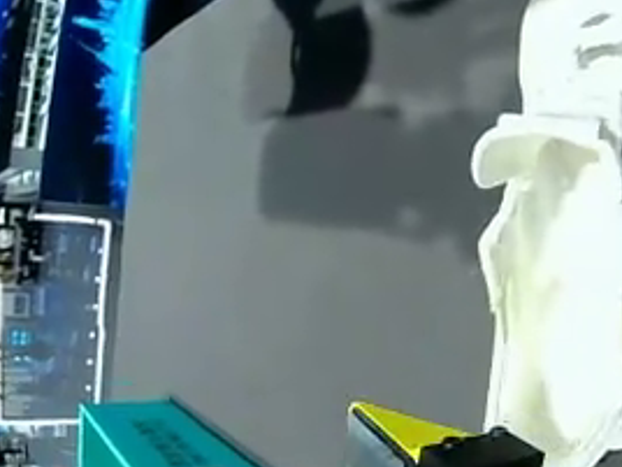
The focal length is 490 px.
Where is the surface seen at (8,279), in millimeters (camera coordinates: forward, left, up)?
(4729, 3352, -533)

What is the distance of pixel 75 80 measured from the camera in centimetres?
209.3

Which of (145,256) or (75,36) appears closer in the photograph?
(145,256)

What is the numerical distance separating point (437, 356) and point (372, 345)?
69 millimetres

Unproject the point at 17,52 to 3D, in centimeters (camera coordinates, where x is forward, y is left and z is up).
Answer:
(203.8, 143.4, 94.2)

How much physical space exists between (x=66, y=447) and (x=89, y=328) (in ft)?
4.851

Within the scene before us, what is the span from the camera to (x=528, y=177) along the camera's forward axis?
0.221m

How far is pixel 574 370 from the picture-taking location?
206 mm

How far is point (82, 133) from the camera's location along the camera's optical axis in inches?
83.65

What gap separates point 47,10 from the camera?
6.796 ft

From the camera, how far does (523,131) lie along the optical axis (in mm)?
153

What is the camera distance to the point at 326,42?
48.2 cm

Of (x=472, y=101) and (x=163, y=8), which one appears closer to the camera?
(x=472, y=101)

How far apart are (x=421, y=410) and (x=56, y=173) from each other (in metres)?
2.169

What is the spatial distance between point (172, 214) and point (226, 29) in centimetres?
29.1

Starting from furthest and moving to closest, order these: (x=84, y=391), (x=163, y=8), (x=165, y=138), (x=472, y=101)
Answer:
1. (x=84, y=391)
2. (x=163, y=8)
3. (x=165, y=138)
4. (x=472, y=101)

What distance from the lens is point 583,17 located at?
0.745 feet

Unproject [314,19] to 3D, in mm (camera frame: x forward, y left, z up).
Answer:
(499, -13, 229)

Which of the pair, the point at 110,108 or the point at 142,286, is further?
the point at 110,108

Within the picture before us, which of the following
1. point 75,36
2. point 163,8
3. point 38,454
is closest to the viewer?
point 75,36

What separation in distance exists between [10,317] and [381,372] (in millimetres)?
5489

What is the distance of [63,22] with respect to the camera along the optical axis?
204.1 cm

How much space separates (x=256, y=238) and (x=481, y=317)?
29.2cm
